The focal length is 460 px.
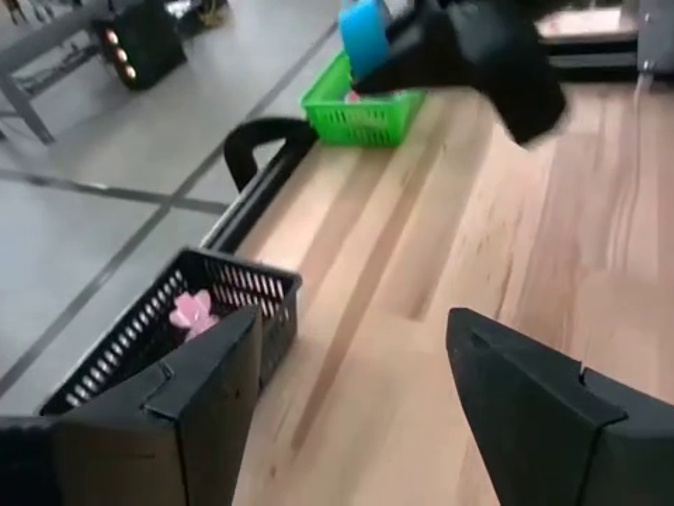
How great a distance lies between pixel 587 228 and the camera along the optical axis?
34.8cm

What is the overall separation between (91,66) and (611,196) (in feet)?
13.665

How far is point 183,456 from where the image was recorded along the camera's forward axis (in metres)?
0.059

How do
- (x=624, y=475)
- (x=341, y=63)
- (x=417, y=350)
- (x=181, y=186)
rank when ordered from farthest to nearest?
(x=181, y=186)
(x=341, y=63)
(x=417, y=350)
(x=624, y=475)

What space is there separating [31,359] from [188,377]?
6.069 ft

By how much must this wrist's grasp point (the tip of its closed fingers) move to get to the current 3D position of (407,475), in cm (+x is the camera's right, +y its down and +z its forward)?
(3.3, 10.2, 13.8)

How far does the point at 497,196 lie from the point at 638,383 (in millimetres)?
185

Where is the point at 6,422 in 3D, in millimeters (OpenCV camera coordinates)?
(-27, 14, 36)

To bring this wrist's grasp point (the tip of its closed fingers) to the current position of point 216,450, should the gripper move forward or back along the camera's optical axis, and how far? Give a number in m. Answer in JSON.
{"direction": "back", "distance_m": 0.038}

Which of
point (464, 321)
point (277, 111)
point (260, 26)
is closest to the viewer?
point (464, 321)

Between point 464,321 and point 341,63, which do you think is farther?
point 341,63

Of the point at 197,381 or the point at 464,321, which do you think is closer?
the point at 197,381

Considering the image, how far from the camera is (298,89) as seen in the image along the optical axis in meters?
2.581

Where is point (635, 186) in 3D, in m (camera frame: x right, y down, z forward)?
(0.236, -0.053, 0.369)

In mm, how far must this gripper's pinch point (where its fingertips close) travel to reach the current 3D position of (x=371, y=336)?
214

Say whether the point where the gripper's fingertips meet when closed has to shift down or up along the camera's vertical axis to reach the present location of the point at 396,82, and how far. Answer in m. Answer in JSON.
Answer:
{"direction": "up", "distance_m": 0.125}

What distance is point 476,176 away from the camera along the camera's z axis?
420 mm

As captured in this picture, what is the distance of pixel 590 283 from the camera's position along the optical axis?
1.028 feet

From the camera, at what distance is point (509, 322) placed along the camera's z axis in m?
0.305

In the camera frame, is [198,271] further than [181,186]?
No

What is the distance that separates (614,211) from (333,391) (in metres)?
0.254

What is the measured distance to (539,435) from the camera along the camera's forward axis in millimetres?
72

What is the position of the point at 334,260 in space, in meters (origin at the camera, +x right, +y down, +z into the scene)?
(-0.002, 0.007, 0.380)

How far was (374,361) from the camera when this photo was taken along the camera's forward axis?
0.304 metres

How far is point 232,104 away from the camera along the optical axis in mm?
2635

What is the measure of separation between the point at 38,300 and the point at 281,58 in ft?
6.769

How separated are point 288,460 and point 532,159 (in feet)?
1.085
